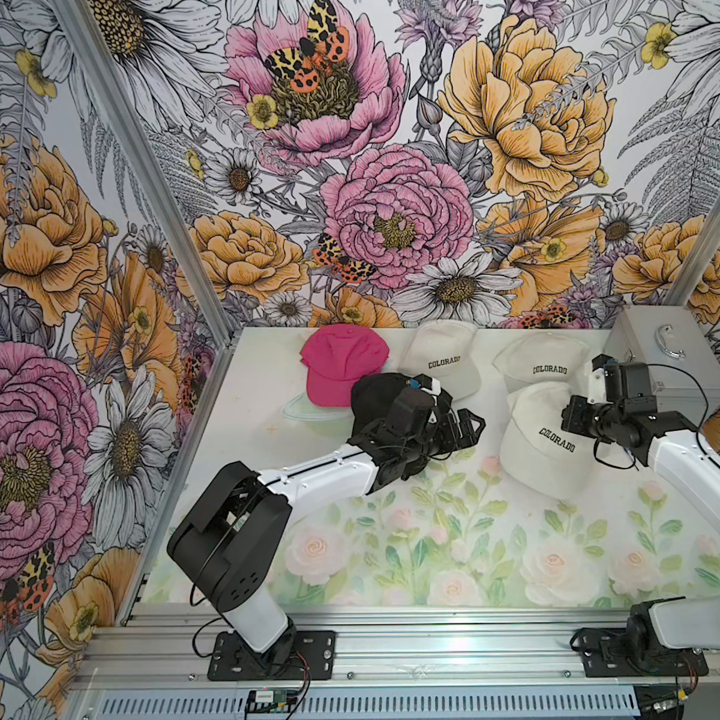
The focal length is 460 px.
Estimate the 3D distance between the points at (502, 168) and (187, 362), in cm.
84.2
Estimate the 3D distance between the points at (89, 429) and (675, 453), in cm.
90.3
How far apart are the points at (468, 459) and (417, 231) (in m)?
0.53
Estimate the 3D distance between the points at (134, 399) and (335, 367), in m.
0.41
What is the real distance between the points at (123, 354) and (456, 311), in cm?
76.6
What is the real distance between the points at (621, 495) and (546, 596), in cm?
26.4
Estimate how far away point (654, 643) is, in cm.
65.0
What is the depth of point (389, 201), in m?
0.99
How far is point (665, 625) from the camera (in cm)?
62.8
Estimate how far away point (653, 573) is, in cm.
84.5
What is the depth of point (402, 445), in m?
0.69
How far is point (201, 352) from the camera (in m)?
1.18
